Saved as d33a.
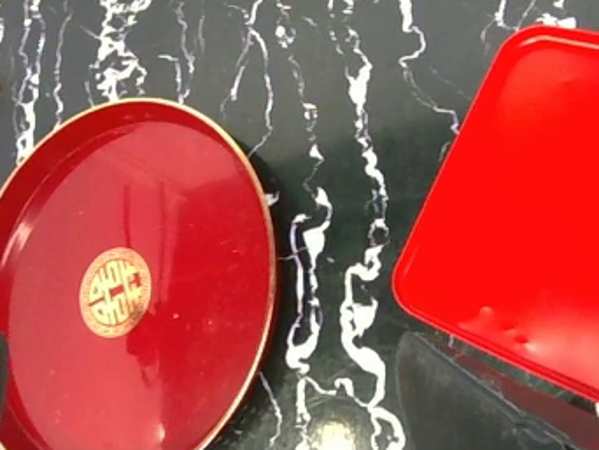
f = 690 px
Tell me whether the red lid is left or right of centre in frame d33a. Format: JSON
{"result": "right"}
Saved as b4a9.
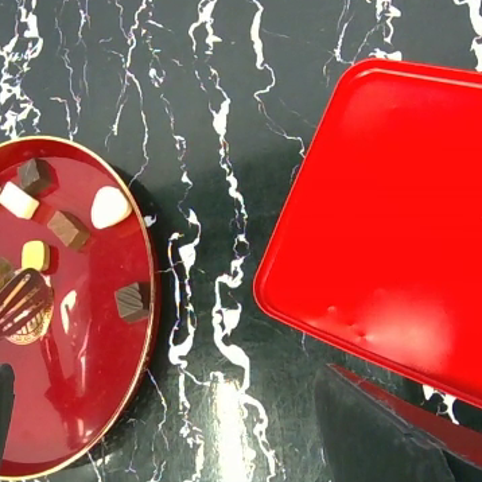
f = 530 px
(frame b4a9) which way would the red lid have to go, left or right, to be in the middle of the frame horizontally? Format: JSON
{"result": "left"}
